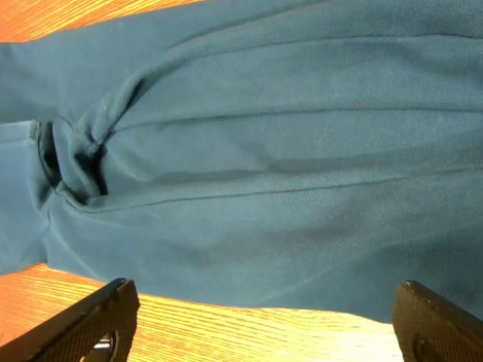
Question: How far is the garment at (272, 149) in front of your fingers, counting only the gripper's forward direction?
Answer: 17.0 cm

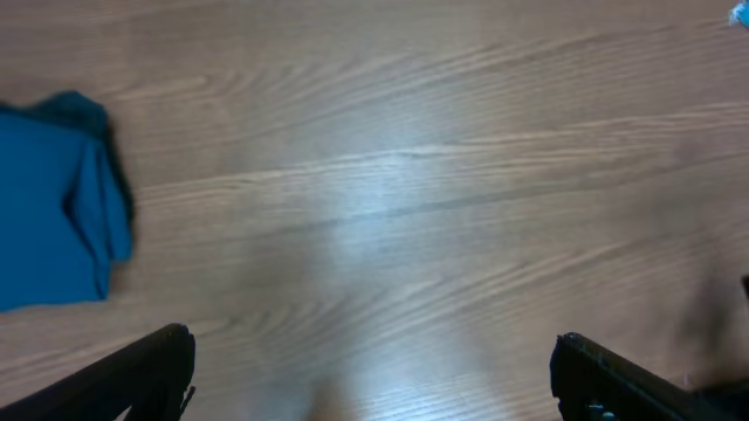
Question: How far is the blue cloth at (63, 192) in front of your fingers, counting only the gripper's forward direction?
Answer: 22.9 cm

